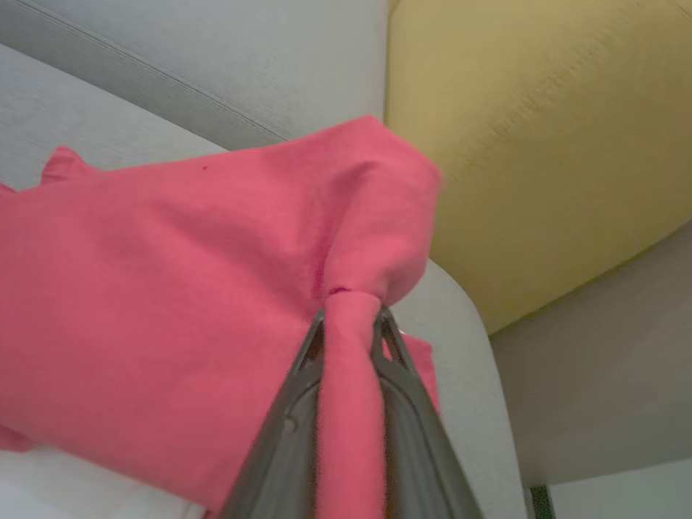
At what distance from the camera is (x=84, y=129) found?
10.39 inches

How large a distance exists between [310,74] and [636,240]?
0.511 metres

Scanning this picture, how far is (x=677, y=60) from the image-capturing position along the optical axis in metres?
0.331

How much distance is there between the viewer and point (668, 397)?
39.5 cm

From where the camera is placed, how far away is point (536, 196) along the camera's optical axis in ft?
1.367

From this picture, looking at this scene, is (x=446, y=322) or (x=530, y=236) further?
(x=530, y=236)

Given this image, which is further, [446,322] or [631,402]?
[631,402]

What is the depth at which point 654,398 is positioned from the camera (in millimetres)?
406

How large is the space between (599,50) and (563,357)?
398 mm

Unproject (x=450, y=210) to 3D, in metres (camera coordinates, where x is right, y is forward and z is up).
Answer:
(0.129, 0.451, 0.060)

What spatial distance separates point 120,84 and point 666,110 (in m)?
0.556

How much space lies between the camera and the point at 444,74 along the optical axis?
0.515 metres

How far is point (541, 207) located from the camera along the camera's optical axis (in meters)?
0.425

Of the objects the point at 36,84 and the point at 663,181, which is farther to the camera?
the point at 663,181

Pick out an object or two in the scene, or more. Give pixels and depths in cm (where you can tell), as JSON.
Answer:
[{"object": "garment", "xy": [137, 287]}, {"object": "yellow backrest", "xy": [559, 142], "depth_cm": 37.5}]

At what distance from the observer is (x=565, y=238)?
0.452 metres

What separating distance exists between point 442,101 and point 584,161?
0.191 m

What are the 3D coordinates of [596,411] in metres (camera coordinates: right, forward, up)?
(0.333, 0.455, -0.201)
